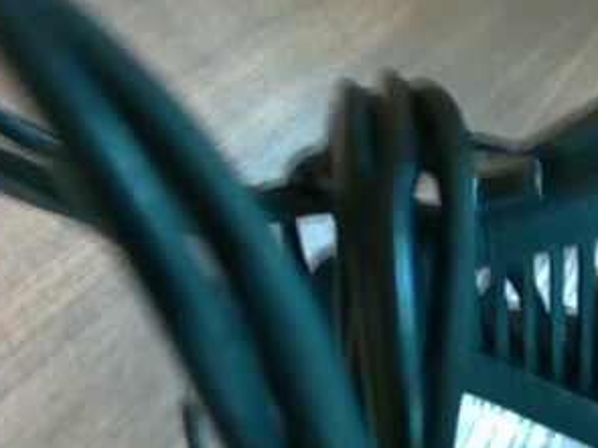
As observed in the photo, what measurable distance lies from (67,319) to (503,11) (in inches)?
15.78

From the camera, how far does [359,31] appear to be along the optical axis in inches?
17.15

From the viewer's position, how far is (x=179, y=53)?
37.1 centimetres

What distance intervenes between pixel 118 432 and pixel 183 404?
3.0 centimetres

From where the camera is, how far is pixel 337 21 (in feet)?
1.407

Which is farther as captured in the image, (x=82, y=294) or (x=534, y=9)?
(x=534, y=9)

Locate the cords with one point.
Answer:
(394,301)

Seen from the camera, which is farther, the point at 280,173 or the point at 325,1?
the point at 325,1

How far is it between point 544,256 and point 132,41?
0.306 m

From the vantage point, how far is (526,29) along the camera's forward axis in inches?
20.49

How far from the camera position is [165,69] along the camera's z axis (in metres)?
0.364

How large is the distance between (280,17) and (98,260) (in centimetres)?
18.9

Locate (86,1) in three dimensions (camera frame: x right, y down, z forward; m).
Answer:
(-0.108, -0.115, 0.356)

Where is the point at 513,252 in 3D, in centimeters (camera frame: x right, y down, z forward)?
(3.4, 0.4, 10.0)

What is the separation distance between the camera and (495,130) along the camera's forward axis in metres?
0.465

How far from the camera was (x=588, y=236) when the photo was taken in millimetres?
95

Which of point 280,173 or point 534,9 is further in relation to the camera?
point 534,9

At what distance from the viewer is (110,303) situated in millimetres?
312
